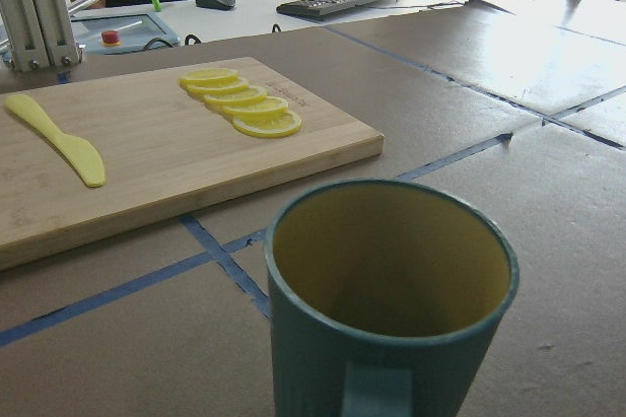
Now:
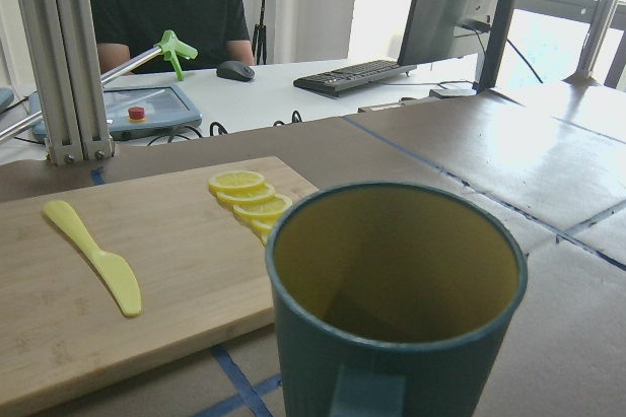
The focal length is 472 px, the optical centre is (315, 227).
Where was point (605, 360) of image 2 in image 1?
[586, 218]
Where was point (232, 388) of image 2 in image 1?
[200, 247]
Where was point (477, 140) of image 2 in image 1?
[464, 43]
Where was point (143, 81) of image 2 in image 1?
[118, 11]
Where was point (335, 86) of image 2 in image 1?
[319, 10]
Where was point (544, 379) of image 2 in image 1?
[522, 235]
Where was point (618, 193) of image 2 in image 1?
[609, 84]
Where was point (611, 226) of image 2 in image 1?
[599, 111]
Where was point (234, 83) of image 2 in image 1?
[214, 12]
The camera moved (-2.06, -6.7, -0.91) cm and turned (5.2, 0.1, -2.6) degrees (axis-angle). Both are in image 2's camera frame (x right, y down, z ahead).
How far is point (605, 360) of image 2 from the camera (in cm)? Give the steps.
Same point in image 1: (586, 218)
Lens distortion: small
With the camera's turn undone = (586, 218) rotated by (-5.2, -0.1, 2.6) degrees = (585, 273)
Parallax in y = 273 - 360 = -87 px
Pixels from centre = 273 - 227 = 46 px
Depth = (focal length * move down - pixels from centre * move ahead) / parallax = (472 * (-6.7) - 46 * (-0.91)) / (-87) = (-3162.4 - (-41.86)) / (-87) = -3120.54 / (-87) = 35.9 cm
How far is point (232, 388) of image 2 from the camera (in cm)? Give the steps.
Same point in image 1: (200, 247)
Lens distortion: small
With the camera's turn undone = (200, 247) rotated by (-5.2, -0.1, 2.6) degrees = (196, 285)
Parallax in y = 285 - 388 = -103 px
Pixels from centre = 285 - 227 = 58 px
Depth = (focal length * move down - pixels from centre * move ahead) / parallax = (472 * (-6.7) - 58 * (-0.91)) / (-103) = (-3162.4 - (-52.78)) / (-103) = -3109.62 / (-103) = 30.2 cm
